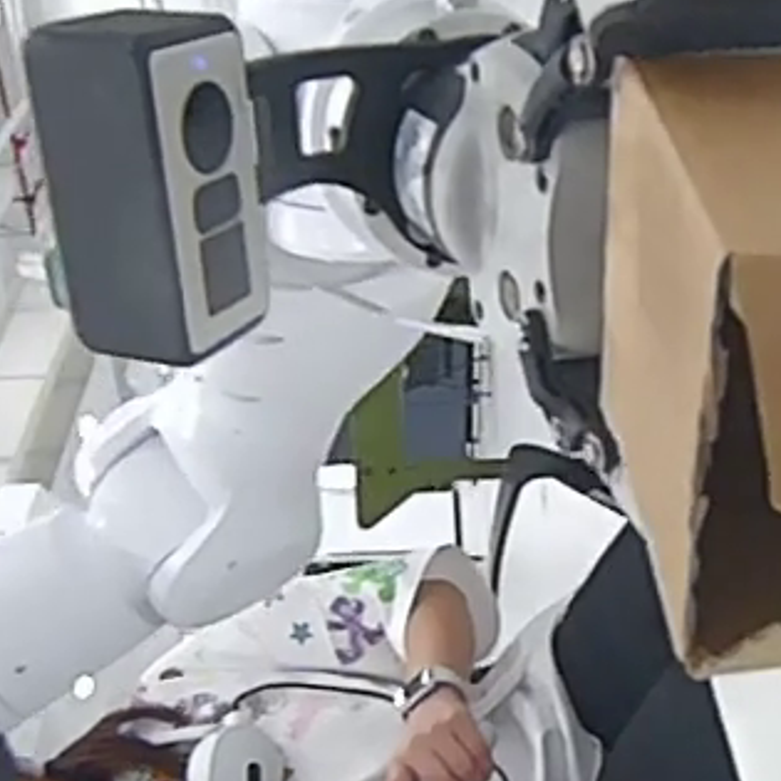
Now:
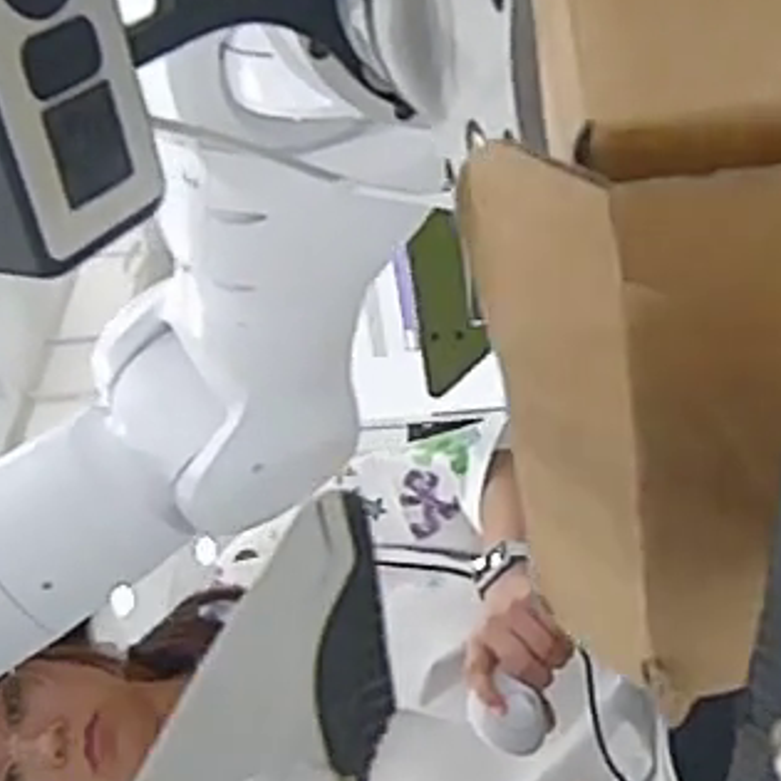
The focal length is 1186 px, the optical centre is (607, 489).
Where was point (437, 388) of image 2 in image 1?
[365, 520]
